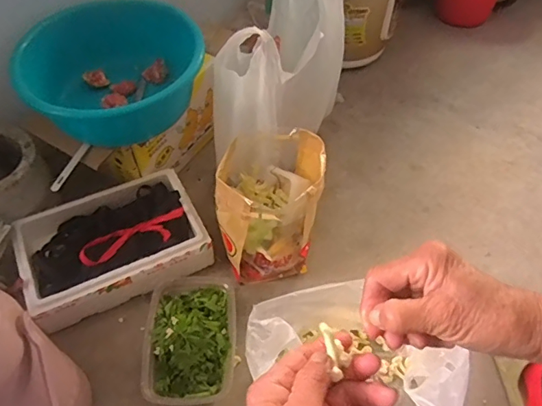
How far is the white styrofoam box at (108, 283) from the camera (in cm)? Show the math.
Opposite edges: (21, 290), (199, 216)
Actual size ≈ 34.9 cm
Size in pixels = √((199 − 21)² + (290 − 216)²) = 193 px
Focal length ≈ 470 px
Depth = focal length × actual size / size in pixels = 470 × 34.9 / 193 = 85.0 cm
